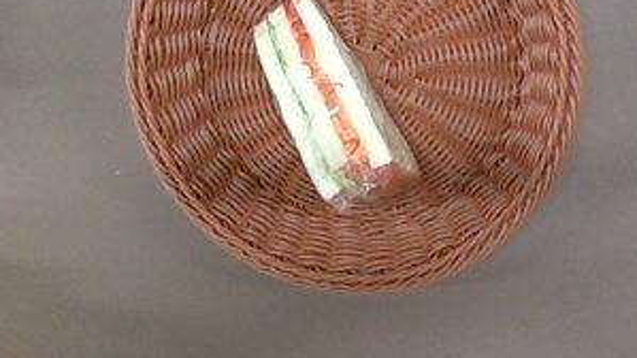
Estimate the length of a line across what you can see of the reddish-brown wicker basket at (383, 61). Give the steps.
Physical span ≈ 28.9 cm
Opposite edges: (128, 61), (582, 61)
Span in pixels = 582 - 128 = 454 px
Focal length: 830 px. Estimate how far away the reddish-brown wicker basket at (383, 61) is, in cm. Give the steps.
Distance = focal length * physical span / span in pixels = 830 * 28.9 / 454 = 52.8 cm
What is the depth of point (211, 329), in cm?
63.7
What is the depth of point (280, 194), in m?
0.593
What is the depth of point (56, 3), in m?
0.572
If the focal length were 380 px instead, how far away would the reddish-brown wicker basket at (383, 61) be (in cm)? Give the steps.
Distance = focal length * physical span / span in pixels = 380 * 28.9 / 454 = 24.2 cm
